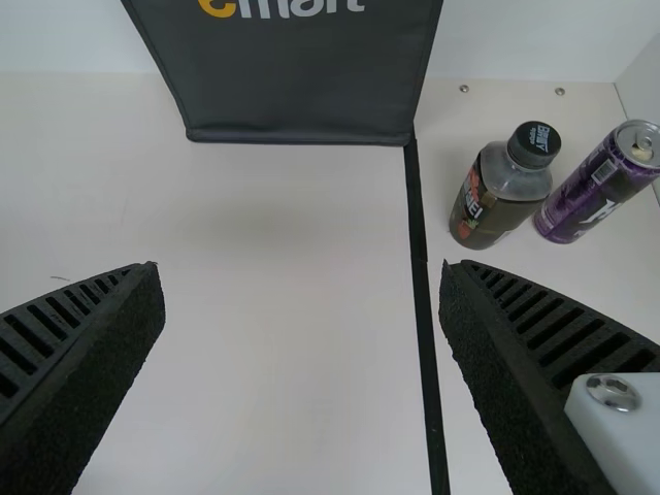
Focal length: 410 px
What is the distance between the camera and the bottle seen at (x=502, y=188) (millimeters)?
374

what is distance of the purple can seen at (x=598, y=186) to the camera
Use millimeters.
392

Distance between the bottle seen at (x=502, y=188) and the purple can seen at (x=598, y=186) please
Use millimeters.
104

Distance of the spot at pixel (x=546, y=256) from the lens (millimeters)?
482

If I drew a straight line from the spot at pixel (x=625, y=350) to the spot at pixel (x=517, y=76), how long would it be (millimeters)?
640

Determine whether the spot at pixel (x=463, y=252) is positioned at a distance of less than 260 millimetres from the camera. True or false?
false

